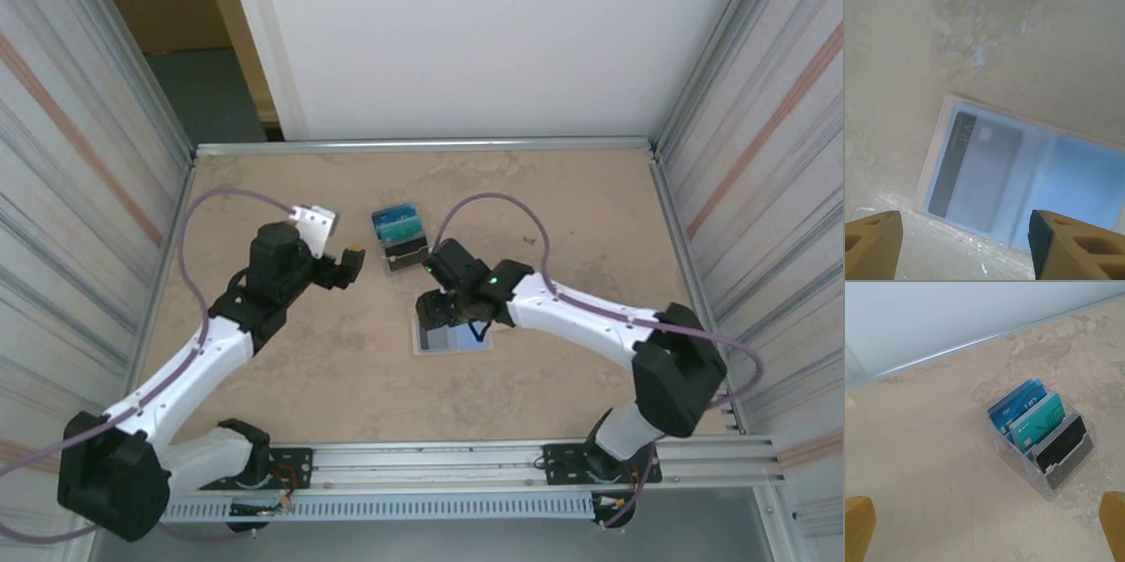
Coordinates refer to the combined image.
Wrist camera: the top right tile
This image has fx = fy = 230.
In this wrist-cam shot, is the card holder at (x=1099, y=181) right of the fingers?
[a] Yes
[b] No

[a] Yes

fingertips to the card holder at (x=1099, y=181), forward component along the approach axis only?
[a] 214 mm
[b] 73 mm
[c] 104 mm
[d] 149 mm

[b] 73 mm

